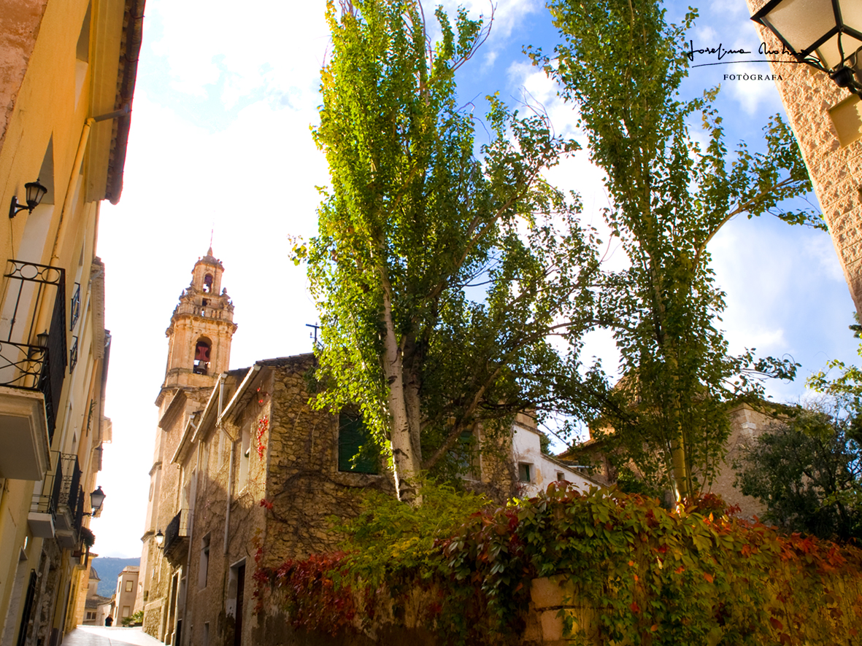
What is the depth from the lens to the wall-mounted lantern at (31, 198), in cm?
475.0
